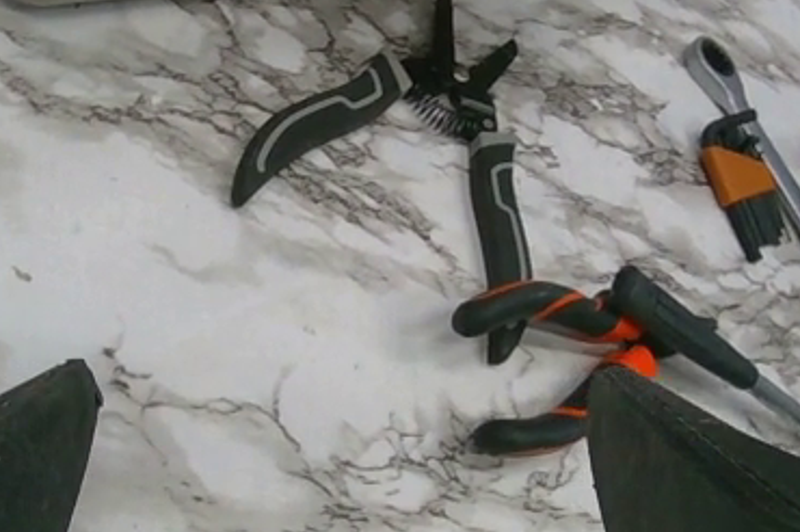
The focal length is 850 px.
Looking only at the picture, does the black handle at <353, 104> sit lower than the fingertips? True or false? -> false
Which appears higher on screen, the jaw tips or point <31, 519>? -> the jaw tips
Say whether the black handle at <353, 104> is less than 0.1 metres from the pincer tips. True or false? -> false
